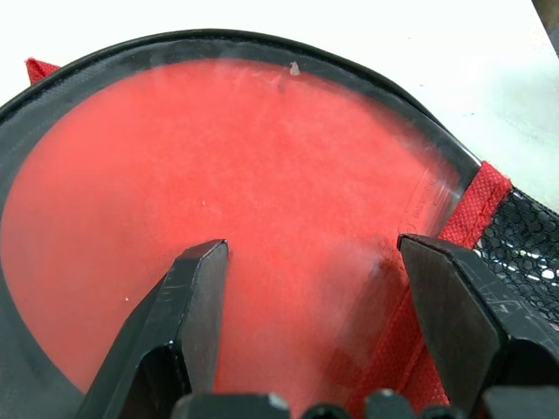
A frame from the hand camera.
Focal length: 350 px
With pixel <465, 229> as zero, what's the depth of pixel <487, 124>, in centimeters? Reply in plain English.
That's about 5.3 centimeters.
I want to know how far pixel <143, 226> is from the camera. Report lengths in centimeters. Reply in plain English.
11.2 centimeters.
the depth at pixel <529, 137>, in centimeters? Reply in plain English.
16.7 centimeters or so.
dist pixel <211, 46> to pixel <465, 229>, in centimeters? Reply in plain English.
Best guess: 13.1 centimeters.
